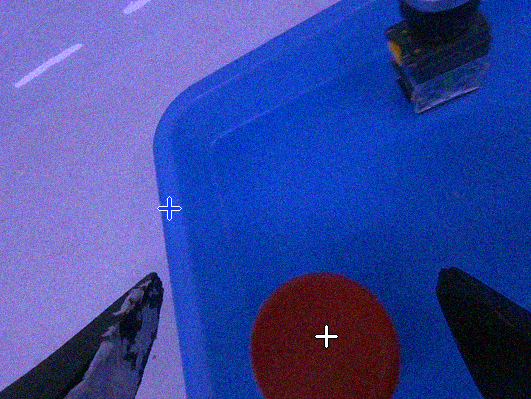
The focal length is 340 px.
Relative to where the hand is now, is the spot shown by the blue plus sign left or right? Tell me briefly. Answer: Confirmed: left.
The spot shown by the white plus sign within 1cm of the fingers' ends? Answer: no
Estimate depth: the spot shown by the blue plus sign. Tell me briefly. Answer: Looks like 17.1cm.
